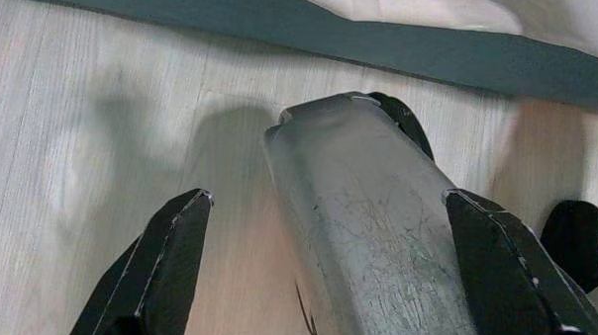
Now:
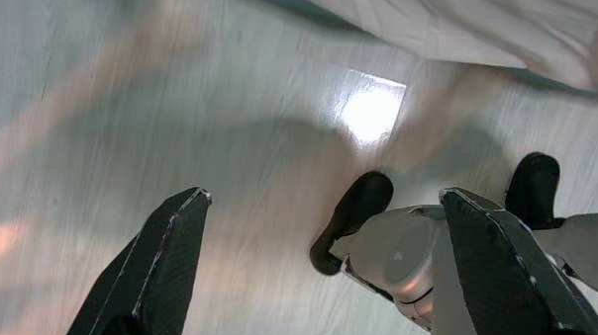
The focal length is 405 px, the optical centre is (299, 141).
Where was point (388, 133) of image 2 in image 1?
hidden
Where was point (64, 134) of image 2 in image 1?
out of view
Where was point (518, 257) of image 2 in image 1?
on the gripper
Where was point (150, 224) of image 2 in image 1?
on the gripper
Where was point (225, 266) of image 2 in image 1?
out of view
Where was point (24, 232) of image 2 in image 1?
out of view
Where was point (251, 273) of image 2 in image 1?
out of view
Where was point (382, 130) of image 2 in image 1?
hidden
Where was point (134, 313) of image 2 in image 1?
on the gripper
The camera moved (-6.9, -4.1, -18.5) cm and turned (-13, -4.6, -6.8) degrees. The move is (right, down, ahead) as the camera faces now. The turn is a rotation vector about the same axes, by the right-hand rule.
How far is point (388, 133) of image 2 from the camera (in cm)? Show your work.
Match in image 1: hidden, so can't triangulate
Depth ≈ 65.8 cm
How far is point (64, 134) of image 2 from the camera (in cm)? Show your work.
Match in image 1: out of view, so can't triangulate
Depth ≈ 64.7 cm
